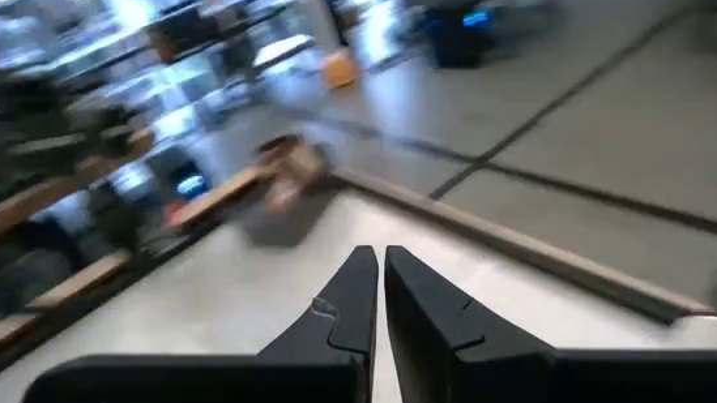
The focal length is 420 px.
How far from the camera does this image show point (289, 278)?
0.631 metres

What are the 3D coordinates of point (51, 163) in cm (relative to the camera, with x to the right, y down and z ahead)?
(-35.2, -4.3, 47.5)

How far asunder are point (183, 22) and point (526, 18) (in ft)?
10.315

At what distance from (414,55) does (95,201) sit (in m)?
3.922

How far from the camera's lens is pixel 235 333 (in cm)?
57.2

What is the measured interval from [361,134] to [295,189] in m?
2.457

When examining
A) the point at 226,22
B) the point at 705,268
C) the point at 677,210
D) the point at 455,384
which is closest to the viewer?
the point at 455,384

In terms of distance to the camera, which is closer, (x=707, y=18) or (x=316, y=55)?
(x=707, y=18)

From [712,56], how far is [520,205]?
1526 mm

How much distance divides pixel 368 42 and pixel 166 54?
2.073 m

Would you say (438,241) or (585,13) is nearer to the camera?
(438,241)

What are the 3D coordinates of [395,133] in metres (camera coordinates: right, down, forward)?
(0.245, -0.461, 2.895)

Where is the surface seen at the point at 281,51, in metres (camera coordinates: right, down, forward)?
(-0.835, -1.625, 4.565)

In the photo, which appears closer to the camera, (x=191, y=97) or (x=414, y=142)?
(x=414, y=142)

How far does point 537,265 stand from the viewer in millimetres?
501

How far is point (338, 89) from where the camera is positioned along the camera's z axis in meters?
4.113

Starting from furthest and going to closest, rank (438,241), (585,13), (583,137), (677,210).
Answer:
1. (585,13)
2. (583,137)
3. (677,210)
4. (438,241)

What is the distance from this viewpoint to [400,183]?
237.0cm

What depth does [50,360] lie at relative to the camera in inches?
26.03

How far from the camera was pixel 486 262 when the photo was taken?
0.531m

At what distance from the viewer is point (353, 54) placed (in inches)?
175.82

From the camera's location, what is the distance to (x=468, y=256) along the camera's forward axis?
55.1cm

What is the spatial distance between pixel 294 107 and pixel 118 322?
359.4 cm
